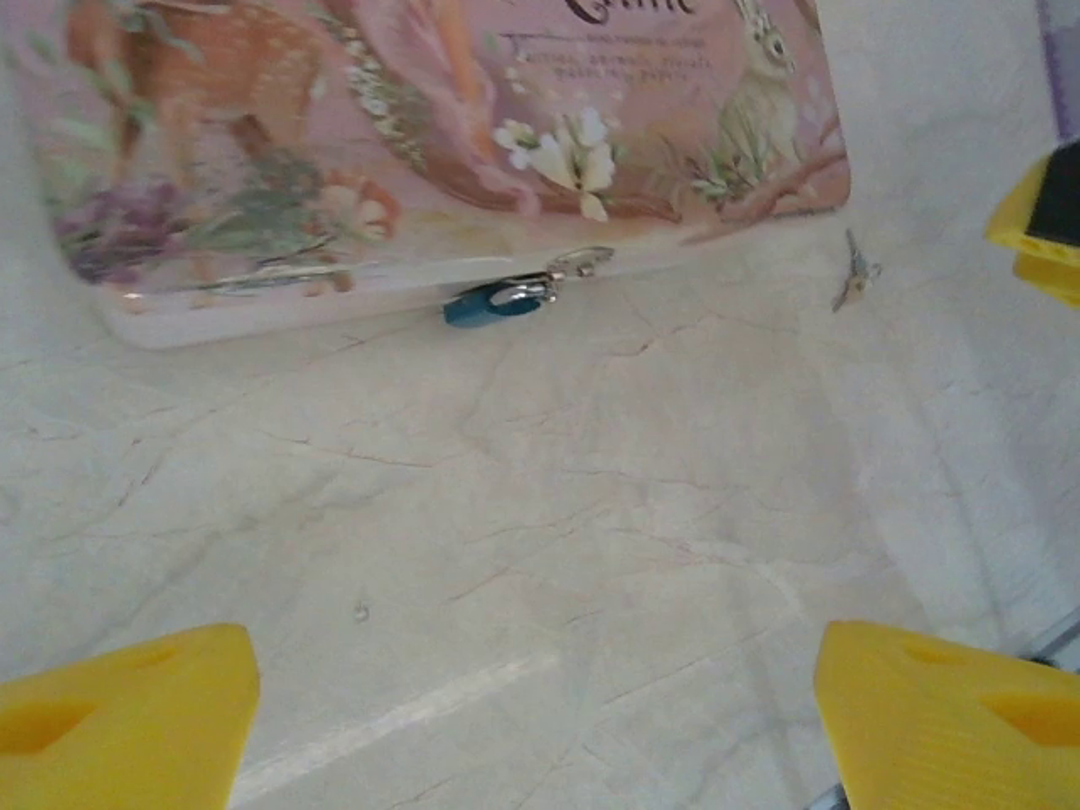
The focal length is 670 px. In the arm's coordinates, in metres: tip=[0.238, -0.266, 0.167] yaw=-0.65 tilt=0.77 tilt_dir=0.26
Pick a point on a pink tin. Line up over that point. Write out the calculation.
Pink tin: at (424, 152)
Spot straight below the gripper: (305, 565)
Gap right in the picture ≈ 0.005 m
Gap up in the picture ≈ 0.104 m
Picture right, in the arm's axes = (cos(yaw), sin(yaw)) = (cos(-0.65), sin(-0.65)) = (0.796, -0.605)
Picture up, in the arm's axes = (-sin(yaw), cos(yaw)) = (0.605, 0.796)
Move = gap right * picture right + gap up * picture up = 0.005 * (0.796, -0.605) + 0.104 * (0.605, 0.796) = (0.067, 0.080) m
New position = tip + move = (0.238, -0.266) + (0.067, 0.080) = (0.305, -0.186) m
Distance to move = sqrt(0.067^2 + 0.080^2) = 0.104 m
Lined up before moving (within 0.02 m)? 0.104 >= 0.02, so no
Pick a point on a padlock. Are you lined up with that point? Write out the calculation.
Padlock: at (493, 304)
Spot straight below the gripper: (305, 565)
Gap right in the picture ≈ 0.046 m
Gap up in the picture ≈ 0.084 m
Picture right, in the arm's axes = (cos(yaw), sin(yaw)) = (cos(-0.65), sin(-0.65)) = (0.796, -0.605)
Picture up, in the arm's axes = (-sin(yaw), cos(yaw)) = (0.605, 0.796)
Move = gap right * picture right + gap up * picture up = 0.046 * (0.796, -0.605) + 0.084 * (0.605, 0.796) = (0.087, 0.039) m
New position = tip + move = (0.238, -0.266) + (0.087, 0.039) = (0.325, -0.227) m
Distance to move = sqrt(0.087^2 + 0.039^2) = 0.095 m
Lined up (within 0.02 m)? 0.095 >= 0.02, so no
